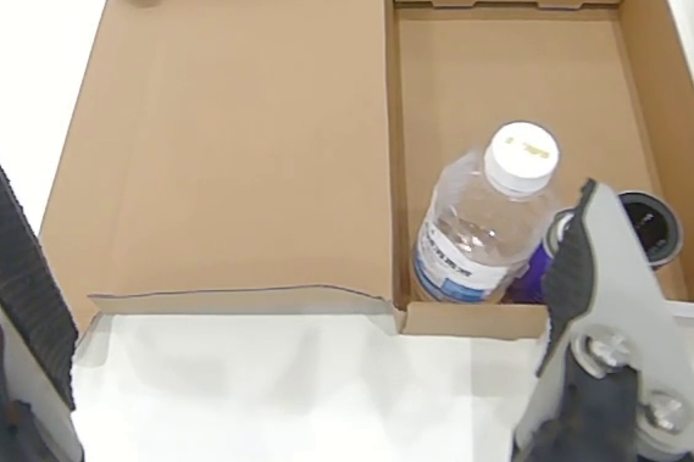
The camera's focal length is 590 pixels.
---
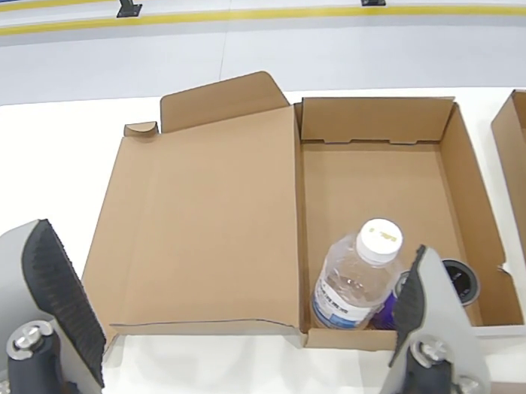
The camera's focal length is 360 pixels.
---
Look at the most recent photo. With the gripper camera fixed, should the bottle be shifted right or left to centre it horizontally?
Left
